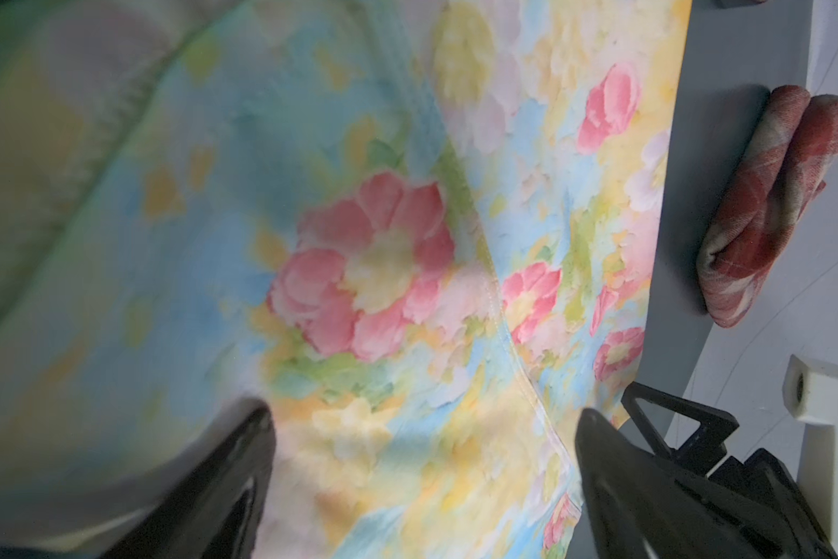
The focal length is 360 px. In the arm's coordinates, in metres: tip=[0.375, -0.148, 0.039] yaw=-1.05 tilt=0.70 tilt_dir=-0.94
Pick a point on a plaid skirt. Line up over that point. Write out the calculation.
Plaid skirt: pixel (774, 207)
Going straight down, the gripper lands at: (375, 379)
Offset right in the picture ≈ 0.424 m
Offset up in the picture ≈ -0.035 m (as if seen from straight overhead; perspective puts the point's pixel above the landing spot)
Picture right, in the arm's axes = (cos(yaw), sin(yaw)) = (cos(-1.05), sin(-1.05)) = (0.498, -0.867)
Picture up, in the arm's axes = (-sin(yaw), cos(yaw)) = (0.867, 0.498)
Move = offset right * picture right + offset up * picture up = 0.424 * (0.498, -0.867) + (-0.035) * (0.867, 0.498) = (0.181, -0.385) m
Target = tip + move = (0.375, -0.148) + (0.181, -0.385) = (0.556, -0.533) m
Length of the move = sqrt(0.181^2 + (-0.385)^2) = 0.425 m
Lined up before the move (within 0.02 m)? 0.425 >= 0.02, so no
